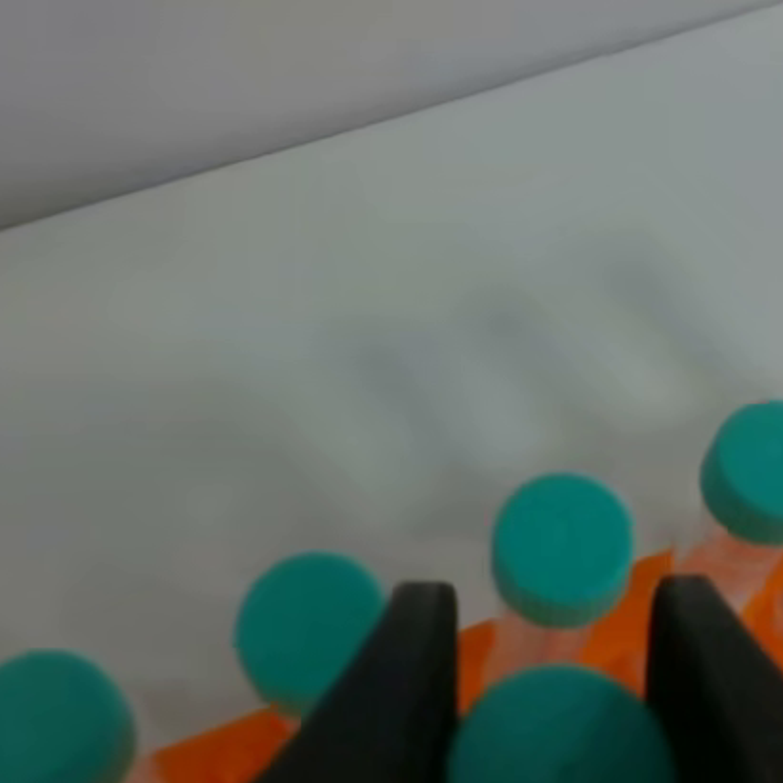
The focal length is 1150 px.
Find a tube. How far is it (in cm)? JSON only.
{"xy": [562, 755], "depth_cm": 9.6}
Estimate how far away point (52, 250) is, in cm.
37.7
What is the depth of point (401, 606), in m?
0.113
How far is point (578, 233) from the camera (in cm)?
38.5
